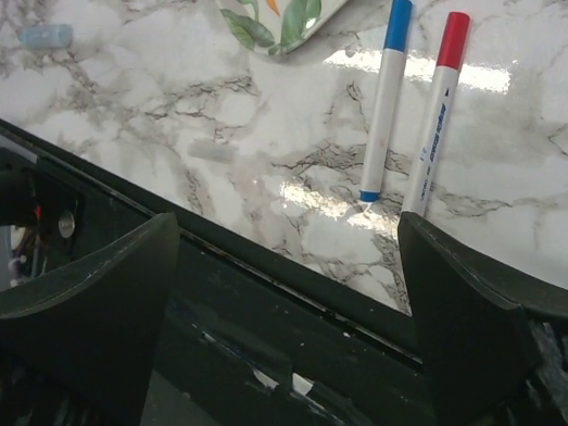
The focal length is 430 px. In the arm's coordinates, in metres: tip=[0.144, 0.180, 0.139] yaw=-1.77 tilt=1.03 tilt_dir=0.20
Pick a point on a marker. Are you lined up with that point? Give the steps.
Marker: at (392, 70)
Where the gripper would land if lowered straight down: (410, 206)
Gap right in the image: about -0.006 m
Gap up in the image: about 0.081 m
Image right, in the arm's axes = (cos(yaw), sin(yaw)) = (cos(-1.77), sin(-1.77)) = (-0.198, -0.980)
Image up, in the arm's axes = (-sin(yaw), cos(yaw)) = (0.980, -0.198)
Move = gap right * image right + gap up * image up = -0.006 * (-0.198, -0.980) + 0.081 * (0.980, -0.198) = (0.081, -0.010) m
Goal = tip + move = (0.144, 0.180) + (0.081, -0.010) = (0.225, 0.170) m
Length of the move = sqrt(0.081^2 + (-0.010)^2) = 0.082 m
Lined up (within 0.02 m)? 0.082 >= 0.02, so no
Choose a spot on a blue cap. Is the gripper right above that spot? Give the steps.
Blue cap: at (402, 7)
Where the gripper would land if lowered straight down: (410, 206)
Gap right in the image: about 0.002 m
Gap up in the image: about 0.118 m
Image right, in the arm's axes = (cos(yaw), sin(yaw)) = (cos(-1.77), sin(-1.77)) = (-0.198, -0.980)
Image up, in the arm's axes = (-sin(yaw), cos(yaw)) = (0.980, -0.198)
Move = gap right * image right + gap up * image up = 0.002 * (-0.198, -0.980) + 0.118 * (0.980, -0.198) = (0.115, -0.025) m
Goal = tip + move = (0.144, 0.180) + (0.115, -0.025) = (0.259, 0.155) m
Length of the move = sqrt(0.115^2 + (-0.025)^2) = 0.118 m
Lined up (within 0.02 m)? 0.118 >= 0.02, so no
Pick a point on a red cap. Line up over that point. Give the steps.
Red cap: at (455, 35)
Where the gripper would land if lowered straight down: (410, 206)
Gap right in the image: about 0.031 m
Gap up in the image: about 0.095 m
Image right, in the arm's axes = (cos(yaw), sin(yaw)) = (cos(-1.77), sin(-1.77)) = (-0.198, -0.980)
Image up, in the arm's axes = (-sin(yaw), cos(yaw)) = (0.980, -0.198)
Move = gap right * image right + gap up * image up = 0.031 * (-0.198, -0.980) + 0.095 * (0.980, -0.198) = (0.087, -0.049) m
Goal = tip + move = (0.144, 0.180) + (0.087, -0.049) = (0.231, 0.131) m
Length of the move = sqrt(0.087^2 + (-0.049)^2) = 0.100 m
Already lined up (within 0.02 m)? 0.100 >= 0.02, so no
